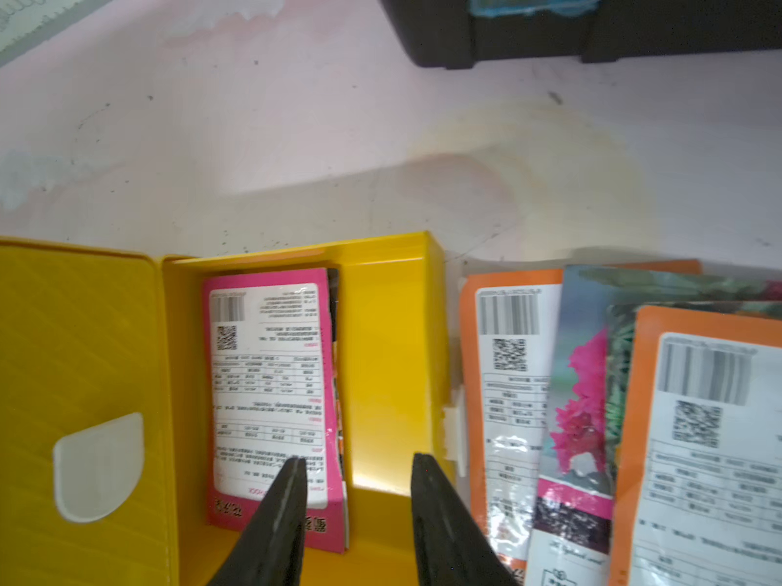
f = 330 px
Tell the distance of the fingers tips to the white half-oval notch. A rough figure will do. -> ~124 millimetres.
